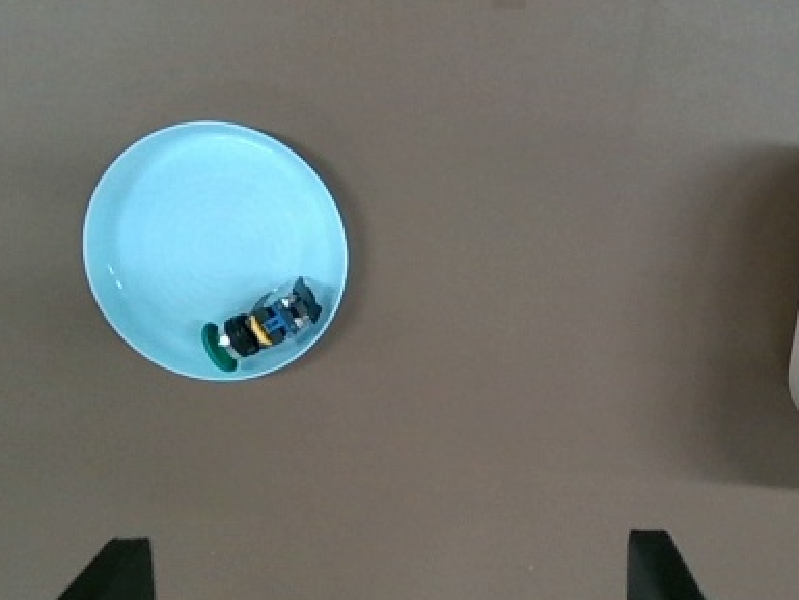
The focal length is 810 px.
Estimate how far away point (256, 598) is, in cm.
63.2
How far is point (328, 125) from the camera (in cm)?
55.8
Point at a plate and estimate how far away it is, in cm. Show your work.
Position in the image: (191, 227)
Edges: (84, 252), (347, 252)
Apparent size = 347 - 84 = 263 px
Actual size ~ 18.5 cm
Distance from the camera = focal length * actual size / apparent size = 810 * 18.5 / 263 = 57.0 cm
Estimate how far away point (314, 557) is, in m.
0.624
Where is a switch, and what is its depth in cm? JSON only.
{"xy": [266, 329], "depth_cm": 55.8}
